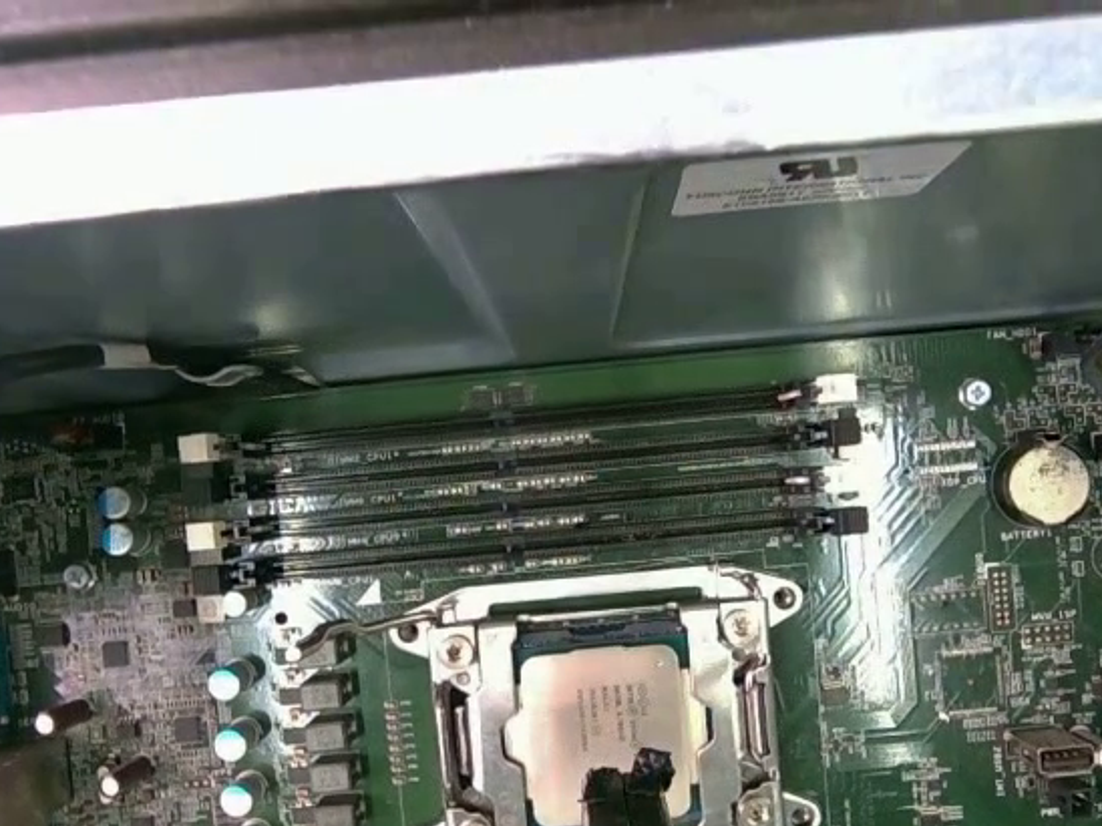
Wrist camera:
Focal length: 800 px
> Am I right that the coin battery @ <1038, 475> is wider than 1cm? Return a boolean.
True
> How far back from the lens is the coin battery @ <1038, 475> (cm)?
19.5cm
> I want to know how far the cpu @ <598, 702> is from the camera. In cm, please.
19.4cm
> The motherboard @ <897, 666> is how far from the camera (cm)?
20.2cm
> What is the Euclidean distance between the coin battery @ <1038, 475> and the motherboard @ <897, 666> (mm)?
59mm
